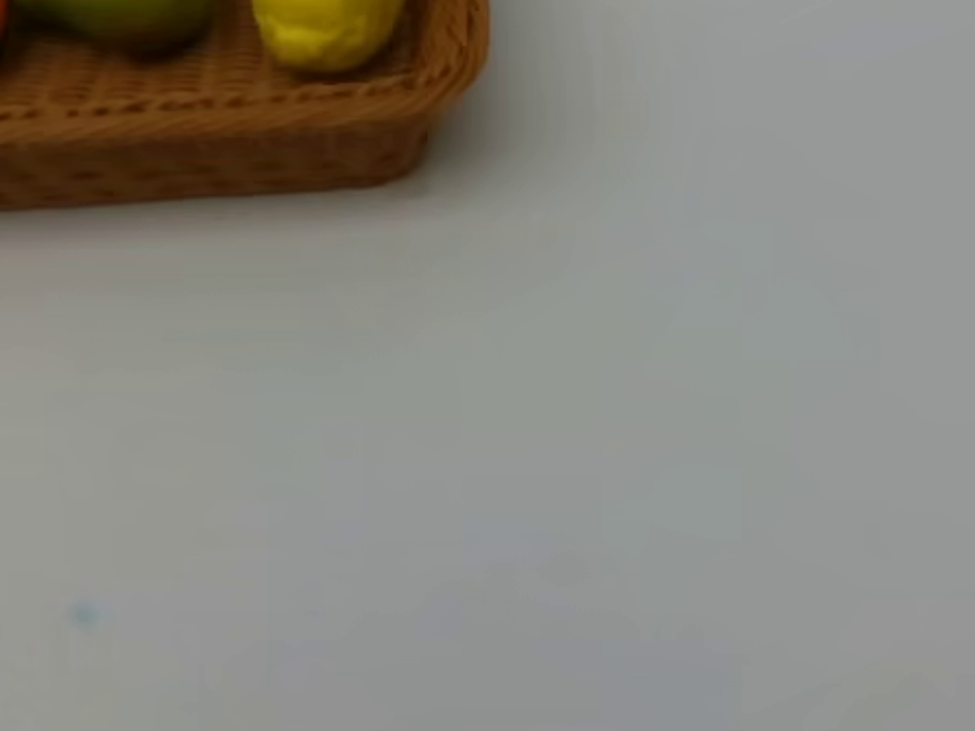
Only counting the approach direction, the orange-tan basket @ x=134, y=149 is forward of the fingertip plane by 40 centimeters.
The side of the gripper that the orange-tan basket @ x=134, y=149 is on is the left.
